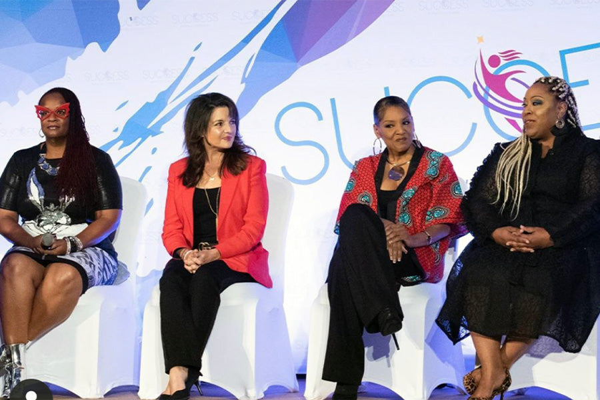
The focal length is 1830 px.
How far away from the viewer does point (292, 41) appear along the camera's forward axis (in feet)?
34.0

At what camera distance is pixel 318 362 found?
802 centimetres

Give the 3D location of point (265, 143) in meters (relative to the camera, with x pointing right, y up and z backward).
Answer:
(-0.20, 0.32, -10.38)

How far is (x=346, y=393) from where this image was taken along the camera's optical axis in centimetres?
772

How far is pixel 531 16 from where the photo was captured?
9.91m

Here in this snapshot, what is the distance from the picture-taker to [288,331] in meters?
9.62

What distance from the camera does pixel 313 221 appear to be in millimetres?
10203

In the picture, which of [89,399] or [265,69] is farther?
[265,69]

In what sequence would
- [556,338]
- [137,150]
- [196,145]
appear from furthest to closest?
1. [137,150]
2. [196,145]
3. [556,338]

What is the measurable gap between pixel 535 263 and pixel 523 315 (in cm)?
26

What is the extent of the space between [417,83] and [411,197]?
1.75 m

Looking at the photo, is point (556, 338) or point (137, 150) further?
point (137, 150)

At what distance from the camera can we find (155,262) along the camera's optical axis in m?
10.4

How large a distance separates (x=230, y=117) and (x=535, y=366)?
1995 mm

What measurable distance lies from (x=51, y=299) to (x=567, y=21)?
340 centimetres

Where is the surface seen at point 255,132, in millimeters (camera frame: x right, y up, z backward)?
(-252, 384, -10406)

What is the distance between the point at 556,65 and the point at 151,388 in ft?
10.2

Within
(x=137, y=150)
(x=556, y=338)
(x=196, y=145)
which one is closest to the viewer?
(x=556, y=338)

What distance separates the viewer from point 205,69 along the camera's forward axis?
34.7ft

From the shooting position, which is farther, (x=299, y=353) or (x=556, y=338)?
(x=299, y=353)

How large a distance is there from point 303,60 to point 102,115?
128 centimetres

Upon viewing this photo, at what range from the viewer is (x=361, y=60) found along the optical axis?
10.2 meters

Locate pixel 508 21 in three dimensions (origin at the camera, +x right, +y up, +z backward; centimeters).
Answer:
(113, 97, -993)
